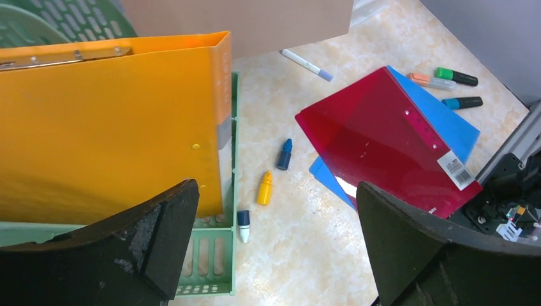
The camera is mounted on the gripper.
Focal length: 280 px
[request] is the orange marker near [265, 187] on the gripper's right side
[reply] nope
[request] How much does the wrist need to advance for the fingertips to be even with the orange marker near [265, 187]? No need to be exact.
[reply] Close to 18 centimeters.
